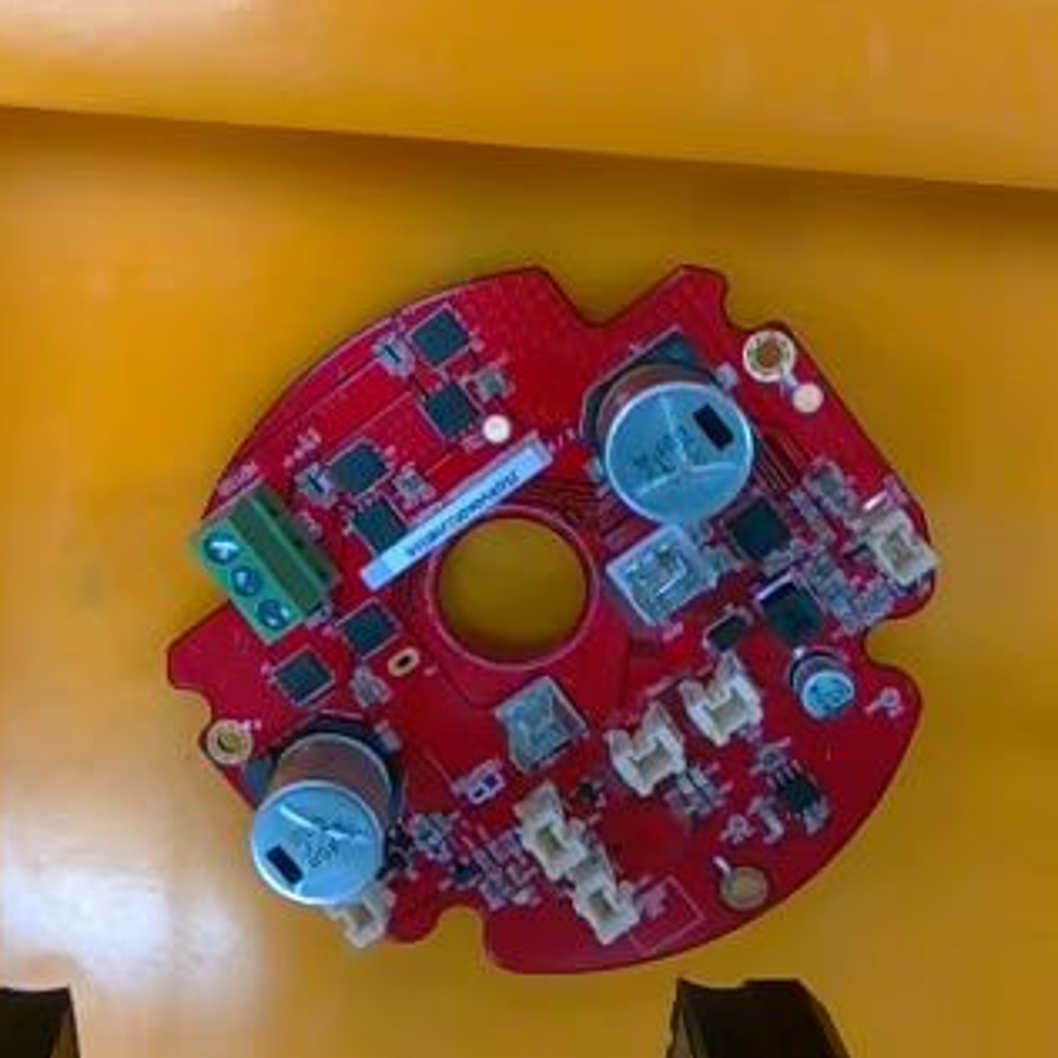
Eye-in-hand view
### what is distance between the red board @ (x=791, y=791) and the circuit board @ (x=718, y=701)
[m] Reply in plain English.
Somewhere around 0.019 meters.

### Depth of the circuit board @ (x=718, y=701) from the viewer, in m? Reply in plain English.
That's 0.168 meters.

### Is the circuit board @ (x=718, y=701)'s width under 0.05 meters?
No.

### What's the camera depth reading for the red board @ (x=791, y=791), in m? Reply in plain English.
0.174 meters from the camera.

